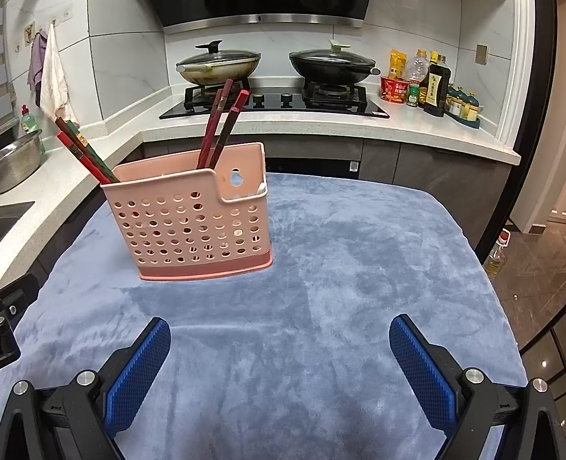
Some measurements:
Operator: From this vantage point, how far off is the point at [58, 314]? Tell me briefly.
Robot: The distance from the camera to the point at [58, 314] is 27.1 cm.
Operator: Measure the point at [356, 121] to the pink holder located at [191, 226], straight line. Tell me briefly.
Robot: Going straight from the point at [356, 121] to the pink holder located at [191, 226] covers 63.0 cm.
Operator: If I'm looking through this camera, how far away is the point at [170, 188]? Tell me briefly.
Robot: The z-distance from the camera to the point at [170, 188] is 25.8 cm.
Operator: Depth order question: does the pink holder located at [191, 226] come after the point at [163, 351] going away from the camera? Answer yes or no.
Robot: yes
